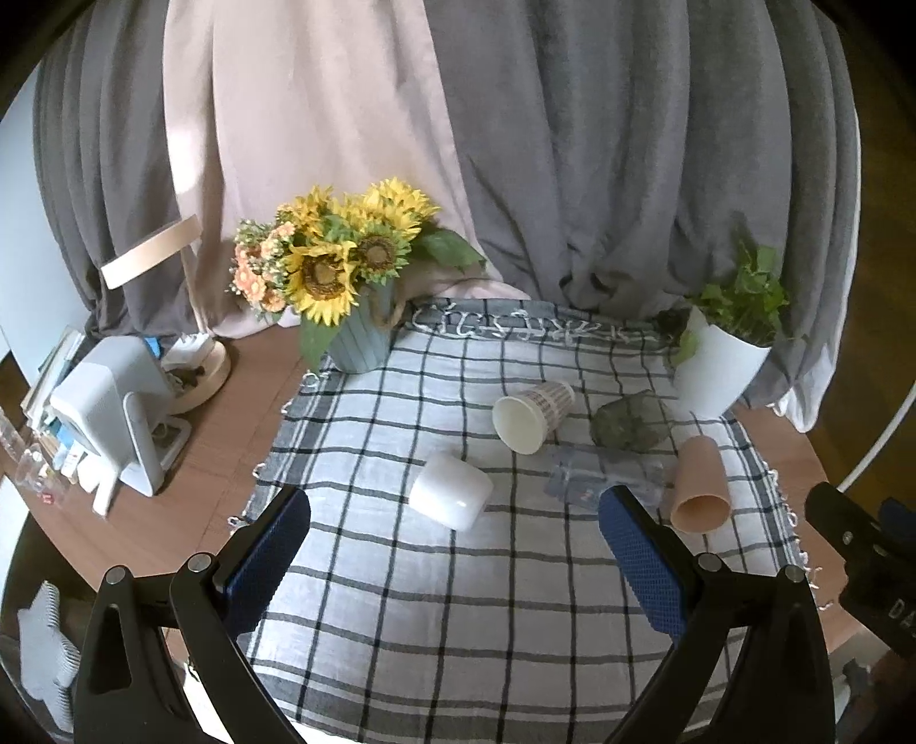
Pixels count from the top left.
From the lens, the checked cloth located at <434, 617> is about 11 in away.
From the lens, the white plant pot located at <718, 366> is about 15 in away.
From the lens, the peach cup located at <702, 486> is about 12 in away.
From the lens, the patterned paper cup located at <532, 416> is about 15 in away.
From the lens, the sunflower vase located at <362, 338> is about 19 in away.
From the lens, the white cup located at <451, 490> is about 12 in away.
